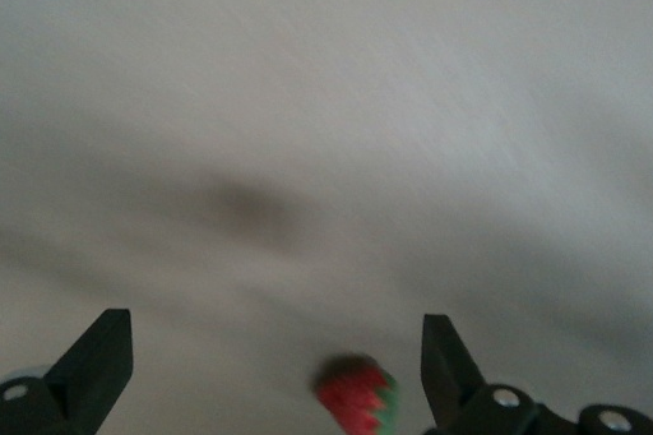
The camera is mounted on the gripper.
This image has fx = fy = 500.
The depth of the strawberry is 221 mm.
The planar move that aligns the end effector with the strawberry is 33 mm right and 52 mm down.
